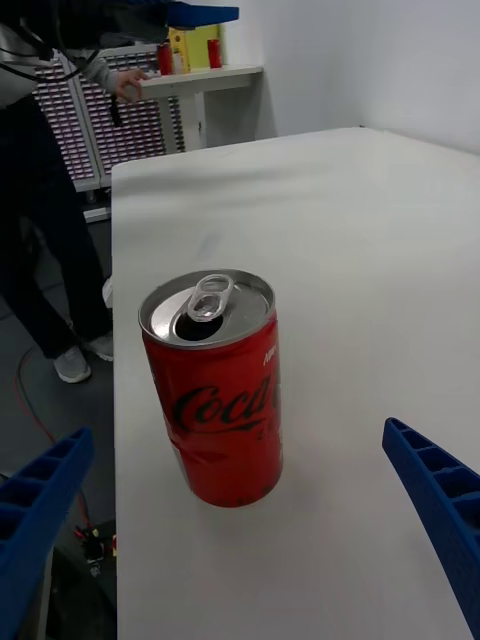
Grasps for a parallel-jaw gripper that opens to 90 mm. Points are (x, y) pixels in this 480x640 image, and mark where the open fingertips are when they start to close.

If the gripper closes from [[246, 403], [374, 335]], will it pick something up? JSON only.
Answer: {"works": false, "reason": "finger_hits_object"}

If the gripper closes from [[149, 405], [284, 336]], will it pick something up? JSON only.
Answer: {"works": true}

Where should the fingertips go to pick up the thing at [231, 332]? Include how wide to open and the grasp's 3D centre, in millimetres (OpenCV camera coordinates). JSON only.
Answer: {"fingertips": [[125, 372], [301, 344]], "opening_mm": 74, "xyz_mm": [-9, 15, 164]}

